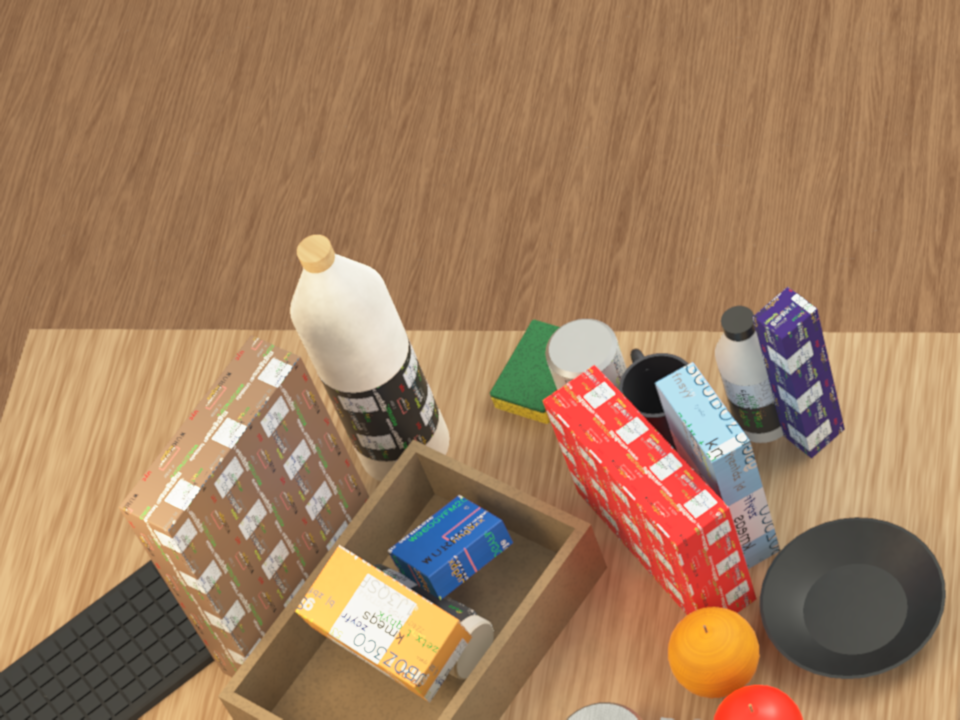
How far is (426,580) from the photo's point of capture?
96.16 inches

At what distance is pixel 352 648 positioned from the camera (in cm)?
237.2

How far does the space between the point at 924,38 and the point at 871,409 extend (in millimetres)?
1381

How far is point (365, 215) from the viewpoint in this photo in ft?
12.659

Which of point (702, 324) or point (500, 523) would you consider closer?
point (500, 523)

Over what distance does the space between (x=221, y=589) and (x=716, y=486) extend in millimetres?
433

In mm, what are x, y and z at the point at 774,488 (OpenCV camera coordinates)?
(267, 116, 2515)

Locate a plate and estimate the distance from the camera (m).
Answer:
(852, 598), 2.426 m

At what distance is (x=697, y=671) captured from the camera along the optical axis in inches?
92.80

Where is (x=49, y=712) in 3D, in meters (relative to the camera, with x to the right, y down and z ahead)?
(-0.393, 0.322, 2.537)

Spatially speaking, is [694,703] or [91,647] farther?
[91,647]

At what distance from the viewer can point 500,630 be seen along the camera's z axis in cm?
249.2

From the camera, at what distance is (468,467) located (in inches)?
98.99

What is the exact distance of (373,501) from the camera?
8.258 ft

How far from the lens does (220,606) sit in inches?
94.13

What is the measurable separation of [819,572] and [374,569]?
1.295 ft

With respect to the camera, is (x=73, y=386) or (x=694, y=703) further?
(x=73, y=386)

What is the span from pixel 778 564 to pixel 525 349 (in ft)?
1.152
